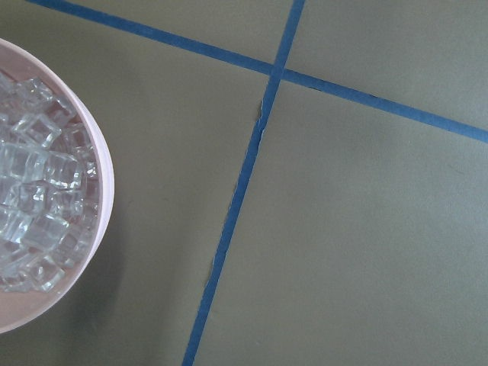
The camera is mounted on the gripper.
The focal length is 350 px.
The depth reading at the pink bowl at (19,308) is 24.3 centimetres.
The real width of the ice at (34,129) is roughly 3.0 centimetres.
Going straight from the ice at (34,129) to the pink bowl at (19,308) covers 13.0 centimetres.
